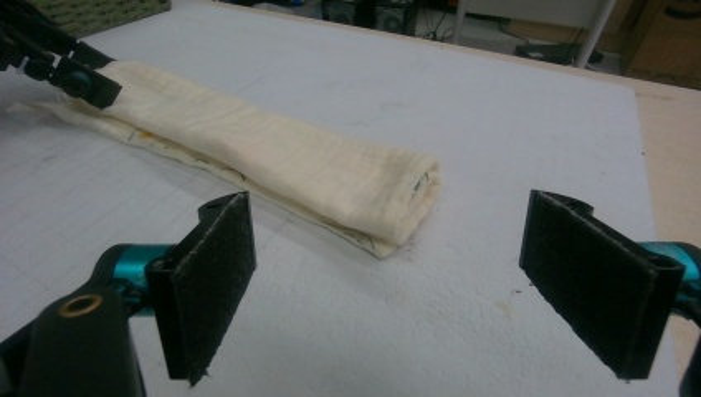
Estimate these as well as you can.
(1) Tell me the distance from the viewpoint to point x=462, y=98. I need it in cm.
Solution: 32.8 centimeters
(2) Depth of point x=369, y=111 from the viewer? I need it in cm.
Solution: 30.8 centimeters
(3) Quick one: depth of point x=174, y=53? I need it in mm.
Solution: 398 millimeters
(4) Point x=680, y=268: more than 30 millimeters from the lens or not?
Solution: yes
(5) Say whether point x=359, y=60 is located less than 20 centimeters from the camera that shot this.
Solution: no
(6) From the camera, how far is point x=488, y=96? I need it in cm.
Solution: 33.1 centimeters
